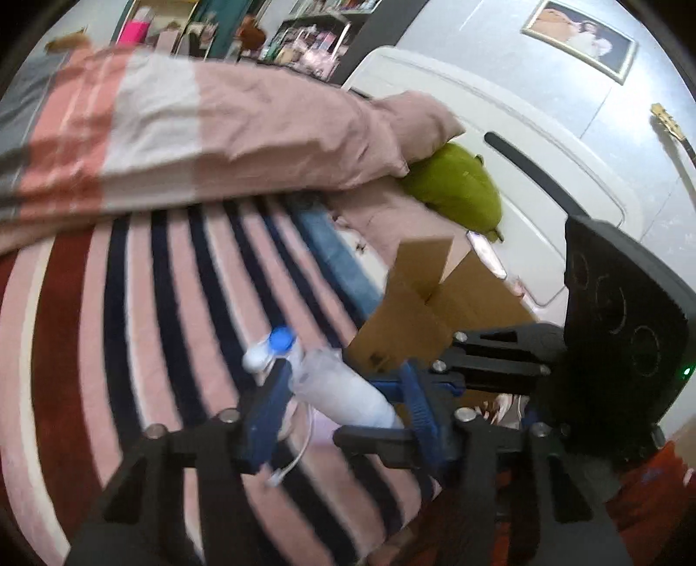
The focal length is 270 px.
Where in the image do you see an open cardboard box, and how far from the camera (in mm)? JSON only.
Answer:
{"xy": [440, 301], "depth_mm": 388}

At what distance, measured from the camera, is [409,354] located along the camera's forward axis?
0.889 feet

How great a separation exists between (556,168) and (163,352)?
3.324ft

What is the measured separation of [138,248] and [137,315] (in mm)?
121

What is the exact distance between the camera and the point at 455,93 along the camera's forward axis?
75.6 cm

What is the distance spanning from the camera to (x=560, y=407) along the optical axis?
0.09 meters

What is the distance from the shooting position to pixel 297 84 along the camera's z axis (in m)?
0.43

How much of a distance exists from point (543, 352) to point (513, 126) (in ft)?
3.02

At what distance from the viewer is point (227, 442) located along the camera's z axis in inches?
2.63

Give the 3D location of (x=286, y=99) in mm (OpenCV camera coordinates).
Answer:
(-119, -381, 414)

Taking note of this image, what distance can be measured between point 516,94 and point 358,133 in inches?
27.17

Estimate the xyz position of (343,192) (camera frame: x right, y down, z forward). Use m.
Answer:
(-0.008, -0.241, 0.605)

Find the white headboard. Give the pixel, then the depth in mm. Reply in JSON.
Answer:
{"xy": [522, 144], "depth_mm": 630}

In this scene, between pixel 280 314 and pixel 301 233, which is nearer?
pixel 280 314

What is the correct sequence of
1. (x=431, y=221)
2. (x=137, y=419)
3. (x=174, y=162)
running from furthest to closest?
(x=431, y=221) → (x=174, y=162) → (x=137, y=419)

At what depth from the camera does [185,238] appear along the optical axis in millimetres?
353

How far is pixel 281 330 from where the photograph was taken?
292mm

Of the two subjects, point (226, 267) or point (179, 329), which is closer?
point (179, 329)

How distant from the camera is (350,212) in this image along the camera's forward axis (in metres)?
0.59

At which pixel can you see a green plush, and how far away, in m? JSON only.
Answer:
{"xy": [457, 187], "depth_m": 0.633}
